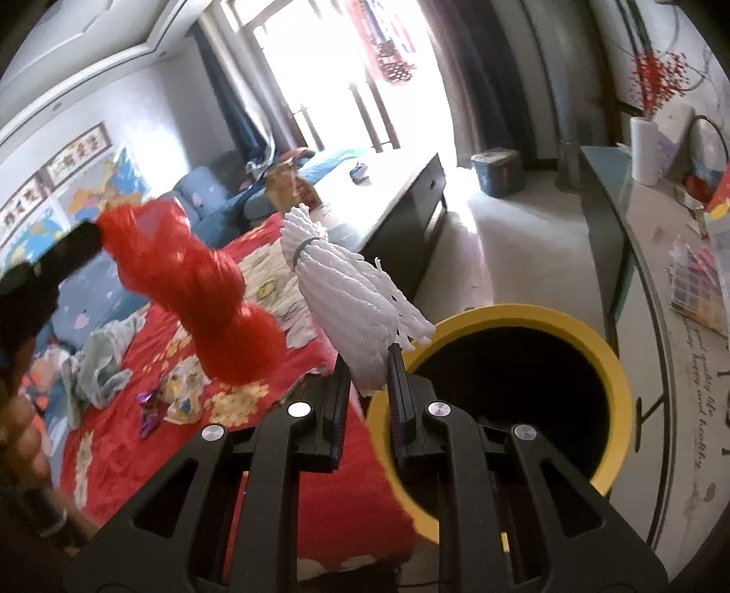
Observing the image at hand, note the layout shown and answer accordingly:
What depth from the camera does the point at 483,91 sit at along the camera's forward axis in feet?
4.431

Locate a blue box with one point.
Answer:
[497,173]

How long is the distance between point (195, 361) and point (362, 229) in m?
0.621

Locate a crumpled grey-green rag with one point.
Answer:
(100, 360)

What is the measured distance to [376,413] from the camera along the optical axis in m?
0.271

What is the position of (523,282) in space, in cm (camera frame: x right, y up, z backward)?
(63.3, 3.0, -99.7)

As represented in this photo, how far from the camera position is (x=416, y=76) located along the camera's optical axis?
2150 millimetres

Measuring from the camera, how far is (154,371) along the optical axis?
38.3 cm

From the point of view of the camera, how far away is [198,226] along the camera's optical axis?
7.079ft

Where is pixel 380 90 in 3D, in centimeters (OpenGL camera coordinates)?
(13.9, 174.0, -200.3)

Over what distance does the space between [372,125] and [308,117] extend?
70.9 centimetres

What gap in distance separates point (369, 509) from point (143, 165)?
3492 millimetres

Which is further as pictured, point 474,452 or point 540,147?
point 540,147

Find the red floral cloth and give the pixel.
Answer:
(273, 397)

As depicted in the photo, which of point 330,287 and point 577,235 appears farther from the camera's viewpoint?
point 577,235

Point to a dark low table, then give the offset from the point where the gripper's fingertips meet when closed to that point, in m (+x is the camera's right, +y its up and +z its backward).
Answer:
[410,192], offset (0.181, 0.424, -0.930)

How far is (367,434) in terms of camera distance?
199mm

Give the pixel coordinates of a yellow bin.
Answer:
(612, 360)

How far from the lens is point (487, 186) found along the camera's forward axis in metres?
1.566

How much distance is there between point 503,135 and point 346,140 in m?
1.558

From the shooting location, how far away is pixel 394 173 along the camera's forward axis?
119.1 cm

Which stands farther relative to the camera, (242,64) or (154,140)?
(154,140)
